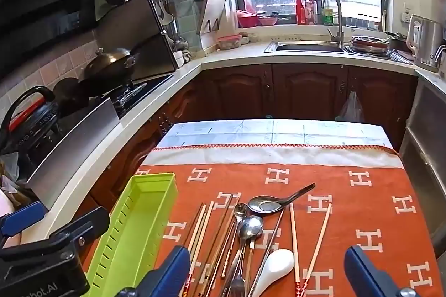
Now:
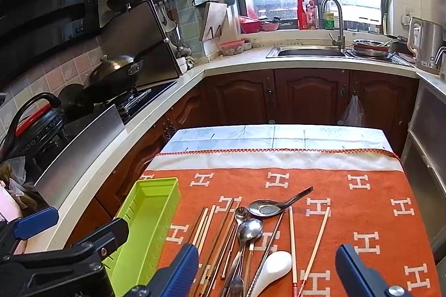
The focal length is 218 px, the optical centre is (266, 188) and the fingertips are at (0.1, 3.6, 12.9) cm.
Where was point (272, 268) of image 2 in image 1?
[274, 267]
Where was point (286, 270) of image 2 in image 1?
[288, 269]
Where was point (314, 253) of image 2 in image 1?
[317, 251]
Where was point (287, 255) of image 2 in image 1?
[289, 254]
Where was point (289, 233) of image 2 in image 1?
[290, 230]
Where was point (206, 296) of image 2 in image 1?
[205, 296]
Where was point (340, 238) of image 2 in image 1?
[342, 236]
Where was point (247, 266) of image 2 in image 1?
[248, 265]
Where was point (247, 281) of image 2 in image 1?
[249, 280]
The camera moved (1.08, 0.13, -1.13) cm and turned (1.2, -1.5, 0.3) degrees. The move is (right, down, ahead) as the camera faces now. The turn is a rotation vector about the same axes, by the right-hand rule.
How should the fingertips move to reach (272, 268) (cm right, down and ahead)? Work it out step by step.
In image 1: (274, 267)
Lens distortion: small
Corrected for the turn = (274, 267) rotated by (-1.2, 1.5, -0.3) degrees = (280, 272)
Parallax in x = 280 - 272 = 8 px, too small to triangulate
Estimated depth: about 30.5 cm
Right of the camera: about 0.9 cm
Down from the camera: about 11.8 cm
Offset = (right, down, depth) - fingertips = (0.9, 11.8, 30.5) - (0.1, 3.6, 12.9) = (0.8, 8.2, 17.6) cm
Between the fingers? no
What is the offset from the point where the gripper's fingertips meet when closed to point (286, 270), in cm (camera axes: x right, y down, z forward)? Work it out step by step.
In image 1: (288, 269)
Lens distortion: small
Corrected for the turn = (288, 269) rotated by (-1.2, 1.5, -0.3) degrees = (294, 274)
Parallax in x = 294 - 286 = 8 px, too small to triangulate
Estimated depth: about 30.7 cm
Right of the camera: about 2.9 cm
Down from the camera: about 12.2 cm
Offset = (right, down, depth) - fingertips = (2.9, 12.2, 30.7) - (0.1, 3.6, 12.9) = (2.8, 8.6, 17.8) cm
Between the fingers? no
